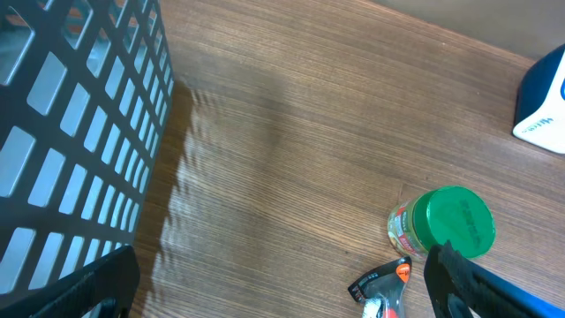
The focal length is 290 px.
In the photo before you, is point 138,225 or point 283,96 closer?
point 138,225

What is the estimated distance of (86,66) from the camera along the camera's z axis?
0.488 ft

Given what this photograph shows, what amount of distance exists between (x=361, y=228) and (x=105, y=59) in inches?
11.44

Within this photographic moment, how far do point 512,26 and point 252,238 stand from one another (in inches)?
19.29

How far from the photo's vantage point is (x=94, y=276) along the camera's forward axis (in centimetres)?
7.3

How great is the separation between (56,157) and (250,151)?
0.734ft

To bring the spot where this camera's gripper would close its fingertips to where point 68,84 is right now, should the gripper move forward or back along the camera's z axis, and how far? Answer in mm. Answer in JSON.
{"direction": "forward", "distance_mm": 42}

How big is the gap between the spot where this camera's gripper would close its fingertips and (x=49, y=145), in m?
0.12

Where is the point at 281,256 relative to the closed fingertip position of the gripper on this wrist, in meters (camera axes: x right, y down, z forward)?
(-0.001, 0.072, 0.217)

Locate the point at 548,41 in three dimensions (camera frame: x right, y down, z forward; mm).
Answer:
(401, -178, 428)

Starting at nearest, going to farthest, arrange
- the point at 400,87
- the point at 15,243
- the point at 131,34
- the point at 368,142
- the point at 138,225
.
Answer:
the point at 15,243 < the point at 131,34 < the point at 138,225 < the point at 368,142 < the point at 400,87

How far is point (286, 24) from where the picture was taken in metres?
0.43

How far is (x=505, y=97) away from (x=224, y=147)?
1.358 feet

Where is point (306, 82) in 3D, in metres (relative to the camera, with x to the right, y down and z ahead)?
(0.032, -0.106, 0.394)

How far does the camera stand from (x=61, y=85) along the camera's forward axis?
0.437 feet

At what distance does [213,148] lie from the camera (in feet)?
1.14

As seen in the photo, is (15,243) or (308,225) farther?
(308,225)

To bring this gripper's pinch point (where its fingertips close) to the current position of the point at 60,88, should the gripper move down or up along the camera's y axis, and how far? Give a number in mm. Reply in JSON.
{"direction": "up", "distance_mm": 67}

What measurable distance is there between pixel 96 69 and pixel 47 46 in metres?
0.04

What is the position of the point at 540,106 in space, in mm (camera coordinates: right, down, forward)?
(323, -67, 355)

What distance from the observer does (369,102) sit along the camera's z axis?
392mm

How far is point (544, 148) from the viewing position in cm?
39.5

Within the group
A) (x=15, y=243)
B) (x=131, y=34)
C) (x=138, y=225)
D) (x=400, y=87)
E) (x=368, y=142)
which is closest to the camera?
(x=15, y=243)

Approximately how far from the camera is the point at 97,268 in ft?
0.25

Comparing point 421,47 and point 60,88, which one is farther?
point 421,47

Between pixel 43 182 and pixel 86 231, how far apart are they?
6.1 cm

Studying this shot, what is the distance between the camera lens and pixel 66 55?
0.13m
